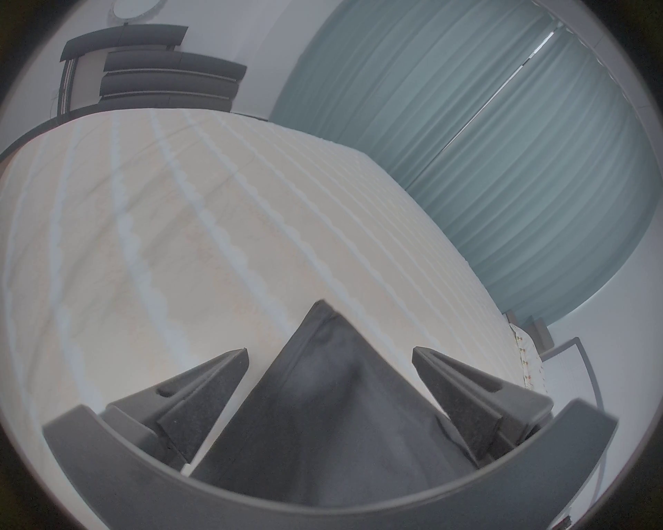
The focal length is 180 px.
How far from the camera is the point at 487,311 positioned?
0.591 meters

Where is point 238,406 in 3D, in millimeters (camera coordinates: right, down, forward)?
(-60, 93, 90)

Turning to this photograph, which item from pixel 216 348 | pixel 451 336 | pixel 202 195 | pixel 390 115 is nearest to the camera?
pixel 216 348

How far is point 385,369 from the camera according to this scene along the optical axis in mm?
164

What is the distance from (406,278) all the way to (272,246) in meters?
0.237

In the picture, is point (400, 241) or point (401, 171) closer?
point (400, 241)

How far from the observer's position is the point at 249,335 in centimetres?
12.2

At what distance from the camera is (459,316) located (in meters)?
0.362

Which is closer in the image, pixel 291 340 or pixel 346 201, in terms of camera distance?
pixel 291 340

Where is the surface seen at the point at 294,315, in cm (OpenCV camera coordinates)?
(-3.2, 4.5, 15.2)

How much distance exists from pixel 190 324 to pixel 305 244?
0.145 metres

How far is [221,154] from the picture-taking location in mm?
225

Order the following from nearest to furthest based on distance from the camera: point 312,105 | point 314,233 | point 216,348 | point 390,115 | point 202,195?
point 216,348 → point 202,195 → point 314,233 → point 390,115 → point 312,105

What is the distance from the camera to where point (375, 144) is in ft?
3.890

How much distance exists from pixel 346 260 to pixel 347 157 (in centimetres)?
58.4

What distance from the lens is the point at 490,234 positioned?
0.990 m

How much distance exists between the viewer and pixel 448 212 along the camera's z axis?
111.0cm

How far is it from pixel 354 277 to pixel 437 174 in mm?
1268

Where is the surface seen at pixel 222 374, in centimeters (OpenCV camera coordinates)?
(-4.9, 4.9, 6.5)

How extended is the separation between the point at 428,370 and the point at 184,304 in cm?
15.9

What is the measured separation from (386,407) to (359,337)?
0.242ft

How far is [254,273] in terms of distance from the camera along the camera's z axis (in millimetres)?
153

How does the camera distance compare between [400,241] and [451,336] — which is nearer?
[451,336]
